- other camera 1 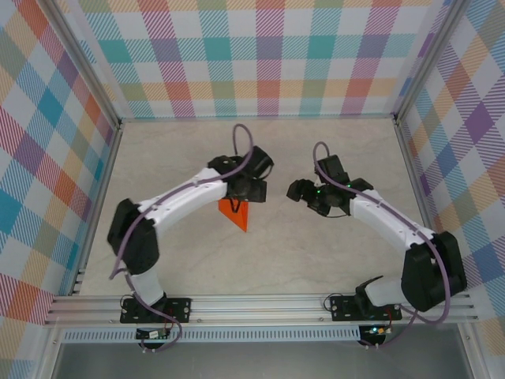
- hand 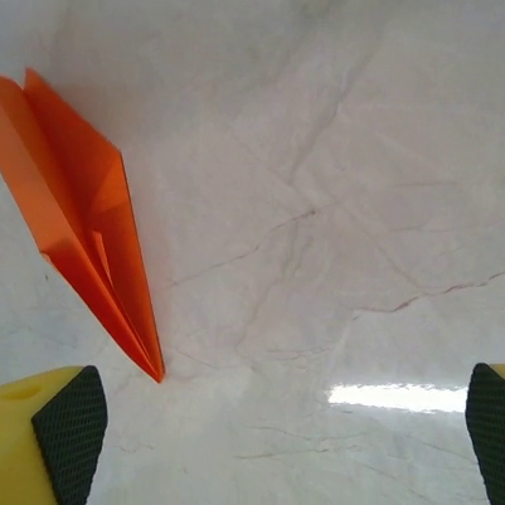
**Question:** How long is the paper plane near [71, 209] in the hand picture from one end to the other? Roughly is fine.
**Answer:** About 20 cm

